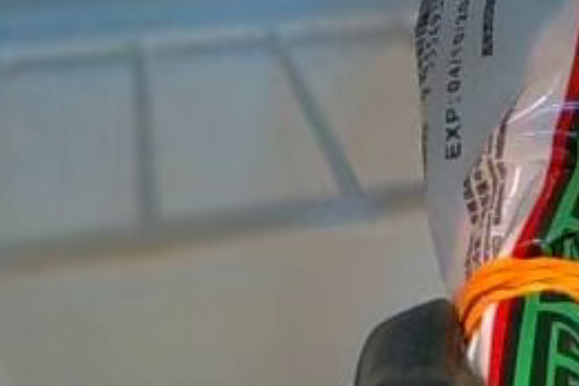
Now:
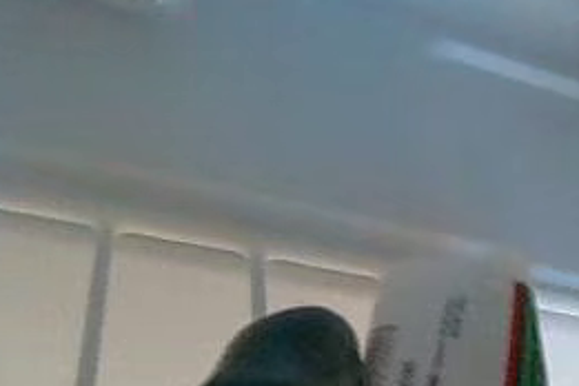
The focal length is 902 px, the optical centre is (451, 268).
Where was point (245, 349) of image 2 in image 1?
on the gripper
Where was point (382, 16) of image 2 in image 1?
out of view
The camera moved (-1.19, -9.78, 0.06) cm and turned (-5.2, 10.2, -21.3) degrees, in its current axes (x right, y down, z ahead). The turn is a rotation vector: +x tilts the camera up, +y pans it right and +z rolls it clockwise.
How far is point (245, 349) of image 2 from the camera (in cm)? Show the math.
Match in image 1: it moves with the camera, so can't triangulate
Depth by eye: about 9.4 cm
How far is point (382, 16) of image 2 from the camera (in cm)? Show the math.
Match in image 1: out of view, so can't triangulate
Depth by eye: about 30.3 cm
